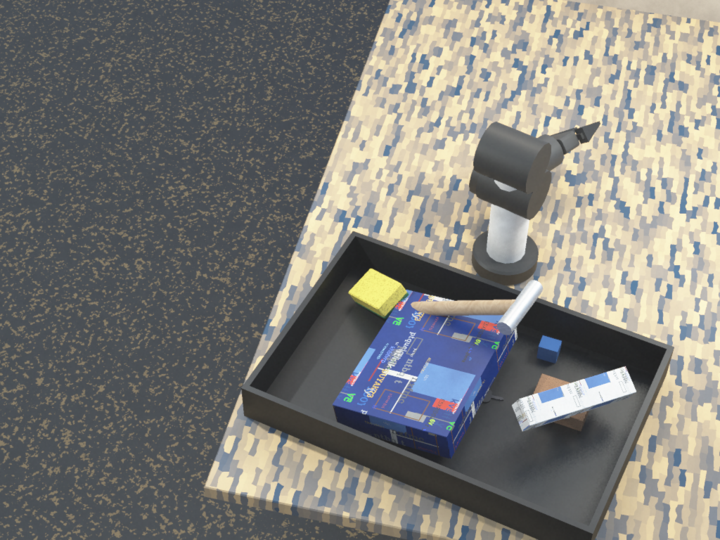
What distance is there between the box @ (424,377) and the block @ (548,349)? Use feet.
Around 0.8 ft, point to point.
please estimate depth for the sponge @ (378,293)
Use feet.
That's 7.4 ft.
Compute the depth of the box @ (424,377) in camera coordinates. Use feet.
The depth is 6.9 ft.
